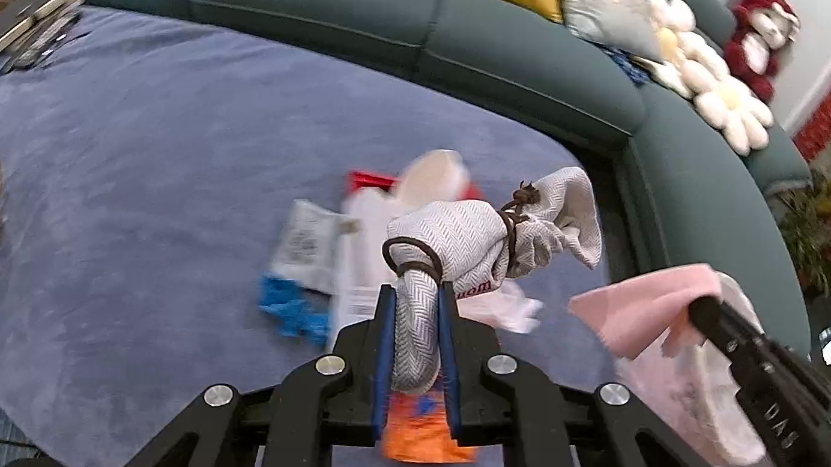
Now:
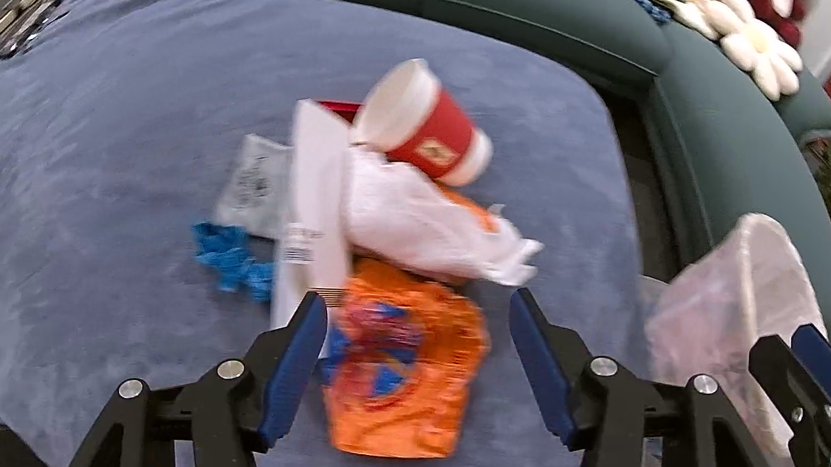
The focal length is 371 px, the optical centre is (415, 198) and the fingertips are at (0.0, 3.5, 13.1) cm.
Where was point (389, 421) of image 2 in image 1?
[427, 435]
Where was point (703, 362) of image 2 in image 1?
[663, 390]
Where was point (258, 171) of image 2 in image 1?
[309, 233]
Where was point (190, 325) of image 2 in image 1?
[254, 364]
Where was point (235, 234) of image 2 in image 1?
[294, 287]
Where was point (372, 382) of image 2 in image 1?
[415, 406]
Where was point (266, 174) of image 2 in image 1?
[315, 236]
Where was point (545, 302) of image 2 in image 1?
[533, 344]
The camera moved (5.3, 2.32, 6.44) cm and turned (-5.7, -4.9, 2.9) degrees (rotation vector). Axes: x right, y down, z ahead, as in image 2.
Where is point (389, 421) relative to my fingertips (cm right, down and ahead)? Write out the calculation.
Same point in image 1: (427, 435)
Lens distortion: too large to triangulate
Estimated depth ≈ 17.8 cm
Right of the camera ≈ -1.5 cm
Down from the camera ≈ 12.4 cm
Offset = (right, down, depth) - fingertips = (-1.5, 12.4, 17.8) - (0.0, 3.5, 13.1) = (-1.5, 8.9, 4.7) cm
Would closing now pinch that exact spot? no
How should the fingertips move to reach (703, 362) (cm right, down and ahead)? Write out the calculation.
Same point in image 1: (663, 390)
Lens distortion: too large to triangulate
Estimated depth ≈ 20.7 cm
Right of the camera ≈ 23.0 cm
Down from the camera ≈ 13.2 cm
Offset = (right, down, depth) - fingertips = (23.0, 13.2, 20.7) - (0.0, 3.5, 13.1) = (23.0, 9.7, 7.6) cm
Would closing now pinch that exact spot? no
